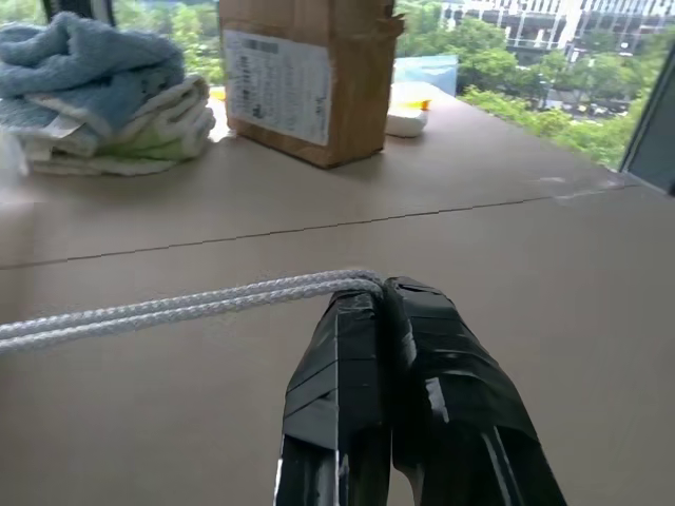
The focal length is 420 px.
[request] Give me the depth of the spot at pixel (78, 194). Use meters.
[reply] 0.27 meters, roughly.
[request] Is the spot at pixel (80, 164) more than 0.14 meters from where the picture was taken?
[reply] Yes
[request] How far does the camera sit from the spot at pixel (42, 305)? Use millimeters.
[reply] It's roughly 181 millimeters from the lens.
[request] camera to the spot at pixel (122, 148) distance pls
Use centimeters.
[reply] It's 29 centimeters away.
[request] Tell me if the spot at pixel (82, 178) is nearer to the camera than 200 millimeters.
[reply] No
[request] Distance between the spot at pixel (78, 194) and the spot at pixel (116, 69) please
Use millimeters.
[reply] Best guess: 91 millimeters.
